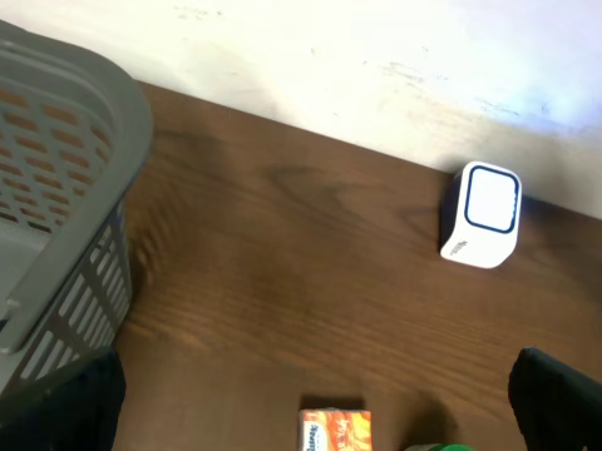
Q1. What's the depth of the spot at pixel [265, 424] in this frame?
A. 42 cm
B. 94 cm
C. 28 cm
D. 63 cm
A1. A.

Q2. Report the depth value at the spot at pixel [312, 201].
A. 32 cm
B. 57 cm
C. 18 cm
D. 101 cm
A2. B.

Q3. The spot at pixel [72, 262] is how far from the camera?
A. 43 cm
B. 20 cm
A3. B.

Q4. Tell me the distance from the viewpoint to the spot at pixel [23, 103].
A. 20 cm
B. 9 cm
C. 30 cm
D. 13 cm
A4. C.

